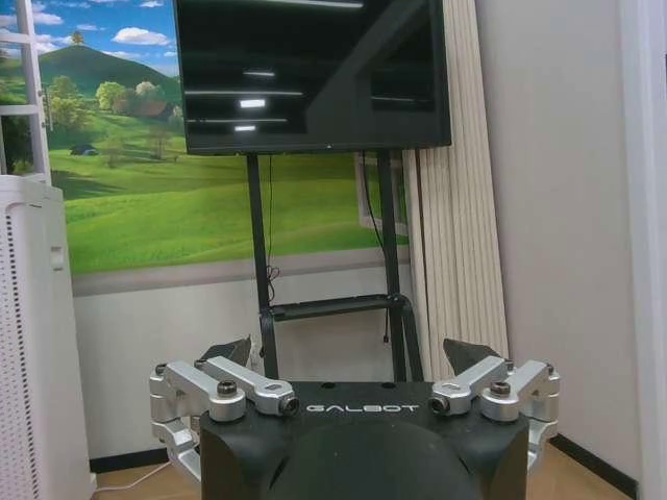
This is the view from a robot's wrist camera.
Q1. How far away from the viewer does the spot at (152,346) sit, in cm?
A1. 159.5 centimetres

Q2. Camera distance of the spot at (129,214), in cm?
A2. 156.6 centimetres

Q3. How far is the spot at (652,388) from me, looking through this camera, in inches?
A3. 43.1 inches

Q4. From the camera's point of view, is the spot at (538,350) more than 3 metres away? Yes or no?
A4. No

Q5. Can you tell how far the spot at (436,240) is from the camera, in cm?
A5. 164.8 centimetres

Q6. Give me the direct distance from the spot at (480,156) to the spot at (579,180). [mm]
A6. 440 millimetres

